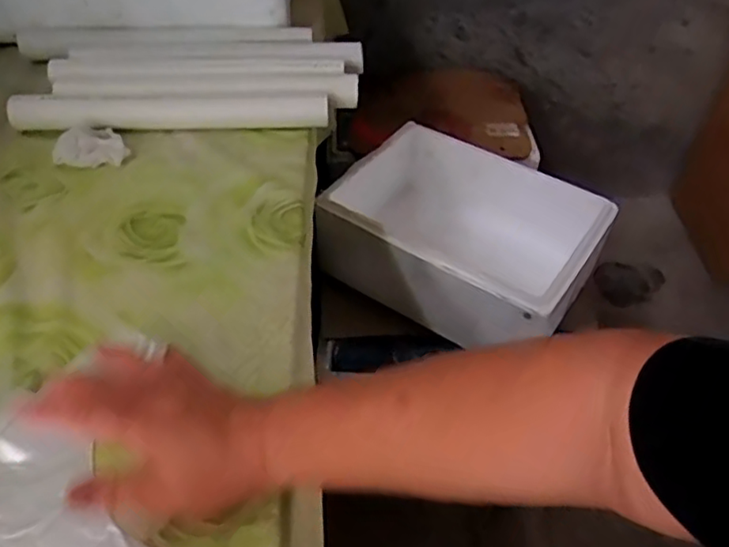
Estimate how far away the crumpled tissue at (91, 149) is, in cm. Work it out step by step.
Edge pixels: (52, 150), (130, 150)
Actual size: about 8.5 cm
Size in the image = 130 - 52 = 78 px
Focal length: about 610 px
Depth = focal length * actual size / size in the image = 610 * 8.5 / 78 = 66.5 cm
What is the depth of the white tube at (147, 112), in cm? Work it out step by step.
Edge pixels: (6, 112), (328, 110)
Actual size: about 36.5 cm
Size in the image = sqrt((328 - 6)^2 + (112 - 110)^2) = 322 px
Depth = focal length * actual size / size in the image = 610 * 36.5 / 322 = 69.1 cm
